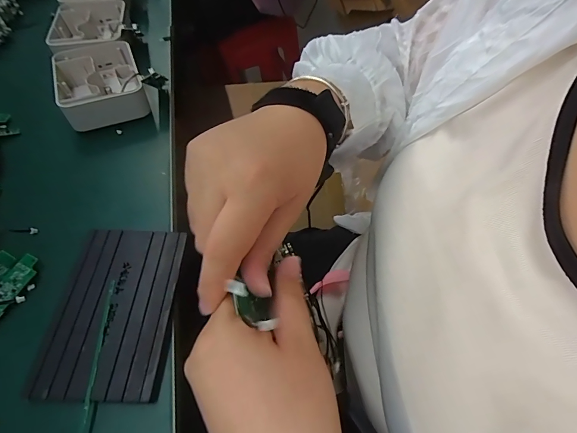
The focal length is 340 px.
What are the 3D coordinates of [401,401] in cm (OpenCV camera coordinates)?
(6.5, 10.7, 19.4)

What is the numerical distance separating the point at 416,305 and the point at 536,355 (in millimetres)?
66

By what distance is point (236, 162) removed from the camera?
0.606 feet

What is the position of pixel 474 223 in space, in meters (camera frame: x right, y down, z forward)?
(0.107, 0.004, 0.193)

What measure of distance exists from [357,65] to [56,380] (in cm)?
35.5

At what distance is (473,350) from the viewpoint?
16.6 centimetres

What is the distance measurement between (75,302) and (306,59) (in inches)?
12.53

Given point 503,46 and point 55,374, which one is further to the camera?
point 55,374

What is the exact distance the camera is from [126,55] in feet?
1.570

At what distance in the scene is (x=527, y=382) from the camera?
14.2 cm

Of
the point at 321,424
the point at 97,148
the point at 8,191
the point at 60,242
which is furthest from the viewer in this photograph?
the point at 97,148

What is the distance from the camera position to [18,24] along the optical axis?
1.869ft

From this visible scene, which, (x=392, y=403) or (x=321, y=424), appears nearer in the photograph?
(x=321, y=424)

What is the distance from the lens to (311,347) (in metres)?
0.183

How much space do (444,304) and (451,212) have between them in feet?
0.186

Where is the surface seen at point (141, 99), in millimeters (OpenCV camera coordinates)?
(-184, -146, 421)

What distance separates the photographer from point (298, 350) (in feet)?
0.581

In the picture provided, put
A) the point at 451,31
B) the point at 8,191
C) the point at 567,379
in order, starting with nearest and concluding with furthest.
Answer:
the point at 567,379 < the point at 451,31 < the point at 8,191

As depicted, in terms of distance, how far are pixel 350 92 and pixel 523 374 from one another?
0.211 metres

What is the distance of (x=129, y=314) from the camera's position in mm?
292

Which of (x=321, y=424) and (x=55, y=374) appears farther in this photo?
(x=55, y=374)

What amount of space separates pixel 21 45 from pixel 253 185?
0.623m

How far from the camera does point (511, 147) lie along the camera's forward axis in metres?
0.190
